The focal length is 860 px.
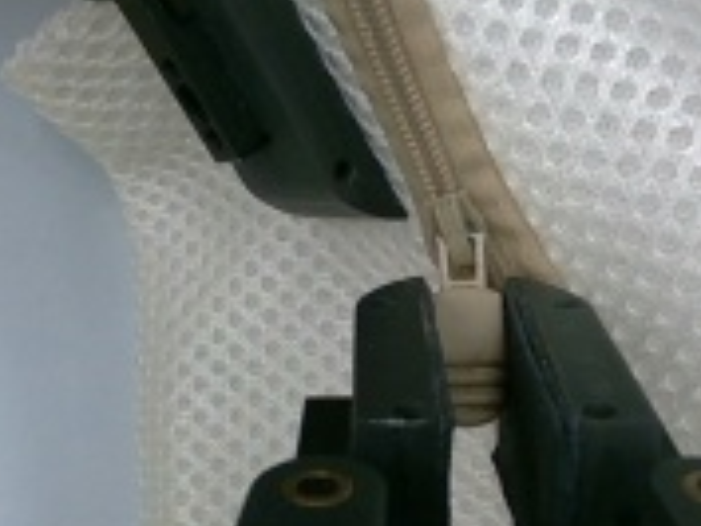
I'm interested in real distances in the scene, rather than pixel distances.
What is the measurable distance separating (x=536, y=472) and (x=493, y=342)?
0.059 feet

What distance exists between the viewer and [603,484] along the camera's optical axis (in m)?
0.069

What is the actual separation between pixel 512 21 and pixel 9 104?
10.6 centimetres

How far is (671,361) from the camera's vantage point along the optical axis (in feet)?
0.323

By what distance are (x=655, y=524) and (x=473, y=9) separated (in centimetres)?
7.1

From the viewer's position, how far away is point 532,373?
81 mm

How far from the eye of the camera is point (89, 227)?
6.48 inches

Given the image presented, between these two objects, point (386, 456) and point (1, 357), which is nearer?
point (386, 456)

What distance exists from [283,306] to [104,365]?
39 millimetres

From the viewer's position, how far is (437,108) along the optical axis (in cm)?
11.4

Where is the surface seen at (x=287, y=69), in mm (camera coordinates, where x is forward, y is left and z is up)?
(117, 8, 26)

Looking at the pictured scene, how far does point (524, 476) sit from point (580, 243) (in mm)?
29

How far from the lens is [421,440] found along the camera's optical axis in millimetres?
72

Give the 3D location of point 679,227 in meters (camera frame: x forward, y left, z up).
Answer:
(0.112, -0.043, 0.005)

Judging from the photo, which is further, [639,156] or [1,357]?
[1,357]

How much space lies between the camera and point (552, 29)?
112 mm

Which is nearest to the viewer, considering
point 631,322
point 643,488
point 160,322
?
point 643,488

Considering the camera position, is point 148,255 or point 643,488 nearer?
point 643,488

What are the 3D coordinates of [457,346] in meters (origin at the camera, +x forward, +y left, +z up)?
(0.095, -0.012, -0.009)

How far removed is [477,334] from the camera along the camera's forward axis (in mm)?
95

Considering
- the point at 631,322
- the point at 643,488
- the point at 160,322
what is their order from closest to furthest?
1. the point at 643,488
2. the point at 631,322
3. the point at 160,322

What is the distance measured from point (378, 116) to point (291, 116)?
0.039ft

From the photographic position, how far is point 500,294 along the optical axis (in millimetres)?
97
